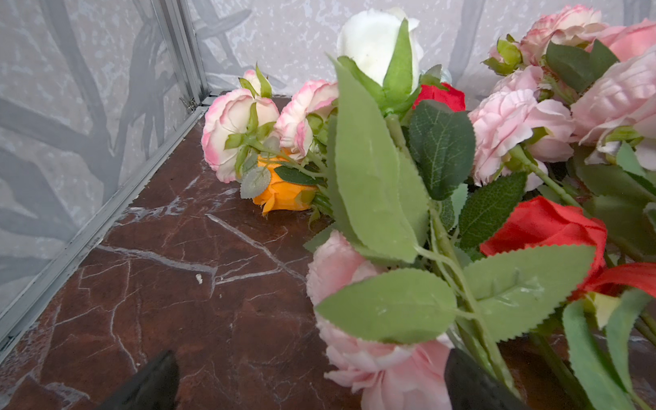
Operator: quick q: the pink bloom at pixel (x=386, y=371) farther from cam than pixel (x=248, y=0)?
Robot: No
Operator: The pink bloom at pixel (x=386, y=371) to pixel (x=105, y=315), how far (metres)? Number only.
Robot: 0.191
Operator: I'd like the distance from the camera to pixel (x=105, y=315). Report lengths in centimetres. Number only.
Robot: 17.7
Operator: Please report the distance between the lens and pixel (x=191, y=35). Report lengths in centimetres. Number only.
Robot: 38.9
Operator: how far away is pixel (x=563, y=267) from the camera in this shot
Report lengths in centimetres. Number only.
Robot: 11.3
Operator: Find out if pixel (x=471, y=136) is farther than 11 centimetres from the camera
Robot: Yes
